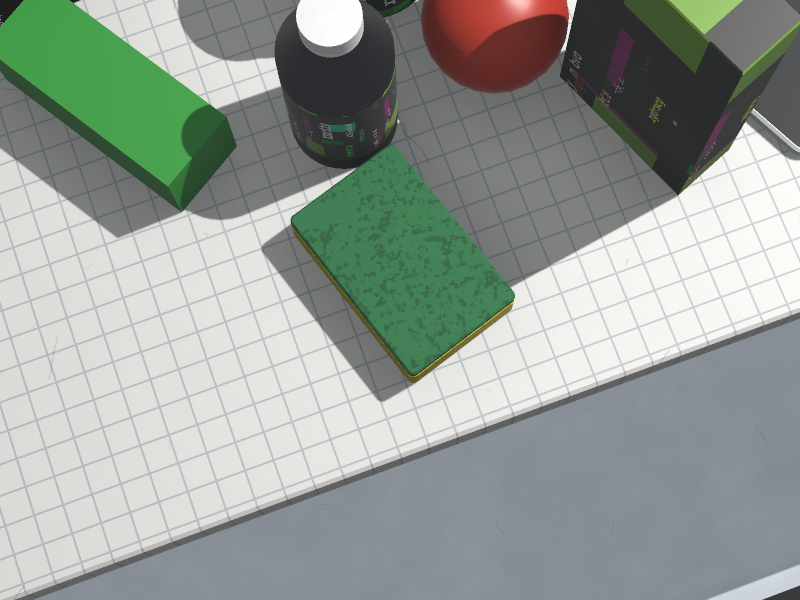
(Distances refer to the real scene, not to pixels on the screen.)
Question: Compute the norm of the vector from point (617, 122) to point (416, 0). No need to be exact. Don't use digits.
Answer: five inches

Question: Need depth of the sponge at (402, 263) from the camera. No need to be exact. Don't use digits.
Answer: thirty-one inches

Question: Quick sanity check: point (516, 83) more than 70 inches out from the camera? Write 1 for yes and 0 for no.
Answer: 0

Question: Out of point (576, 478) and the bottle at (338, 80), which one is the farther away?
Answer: point (576, 478)

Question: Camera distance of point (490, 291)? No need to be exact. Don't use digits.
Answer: thirty-one inches

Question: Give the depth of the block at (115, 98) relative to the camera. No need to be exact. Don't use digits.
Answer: thirty-one inches

